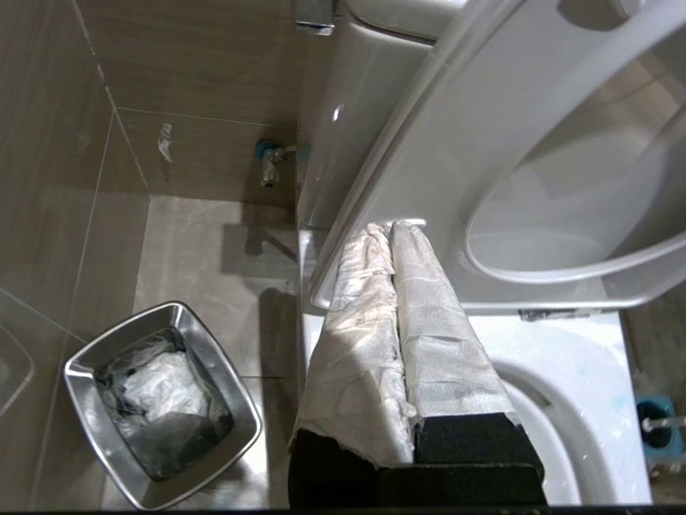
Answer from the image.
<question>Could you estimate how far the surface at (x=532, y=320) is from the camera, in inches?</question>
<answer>22.6 inches</answer>
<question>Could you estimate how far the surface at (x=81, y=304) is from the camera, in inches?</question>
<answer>25.3 inches</answer>
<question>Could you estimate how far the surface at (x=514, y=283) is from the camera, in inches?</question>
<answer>17.9 inches</answer>
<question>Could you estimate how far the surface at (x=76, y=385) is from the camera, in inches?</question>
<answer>22.3 inches</answer>
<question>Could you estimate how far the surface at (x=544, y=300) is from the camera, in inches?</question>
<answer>20.9 inches</answer>
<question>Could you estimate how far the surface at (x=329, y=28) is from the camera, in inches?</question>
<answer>11.9 inches</answer>
